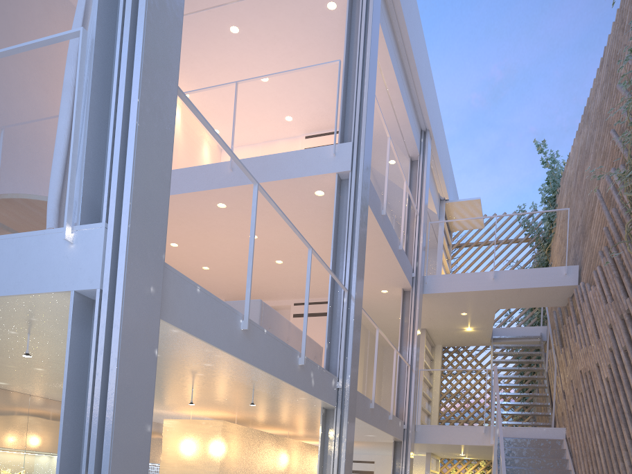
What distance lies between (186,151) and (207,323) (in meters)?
3.46

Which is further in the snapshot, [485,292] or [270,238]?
[485,292]

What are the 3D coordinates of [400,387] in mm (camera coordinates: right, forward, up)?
(733, 4865, -1223)

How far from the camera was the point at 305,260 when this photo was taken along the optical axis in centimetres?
474

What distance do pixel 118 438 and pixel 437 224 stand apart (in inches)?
227

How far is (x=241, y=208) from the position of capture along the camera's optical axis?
160 inches

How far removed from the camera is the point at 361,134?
3.66m

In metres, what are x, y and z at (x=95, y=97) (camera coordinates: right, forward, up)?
(-0.56, 1.69, 0.33)

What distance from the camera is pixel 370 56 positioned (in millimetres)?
3808

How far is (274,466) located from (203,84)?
9.51 feet

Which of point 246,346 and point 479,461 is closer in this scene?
point 246,346

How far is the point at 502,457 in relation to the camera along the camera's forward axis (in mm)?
3239

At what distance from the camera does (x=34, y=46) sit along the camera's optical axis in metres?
1.78

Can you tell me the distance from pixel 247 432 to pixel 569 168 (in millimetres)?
4184

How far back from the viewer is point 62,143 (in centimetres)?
179

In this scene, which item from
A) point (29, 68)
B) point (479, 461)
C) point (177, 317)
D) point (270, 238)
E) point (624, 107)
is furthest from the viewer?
point (479, 461)

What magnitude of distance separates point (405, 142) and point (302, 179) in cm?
205

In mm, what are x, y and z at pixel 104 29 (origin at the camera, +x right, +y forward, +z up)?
(-544, 1779, 494)

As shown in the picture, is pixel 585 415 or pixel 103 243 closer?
pixel 103 243

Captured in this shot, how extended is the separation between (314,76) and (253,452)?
2.74m

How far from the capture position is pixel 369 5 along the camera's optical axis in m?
3.93

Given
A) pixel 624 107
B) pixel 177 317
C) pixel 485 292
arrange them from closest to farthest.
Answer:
pixel 177 317, pixel 624 107, pixel 485 292

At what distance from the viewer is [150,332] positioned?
4.85 ft
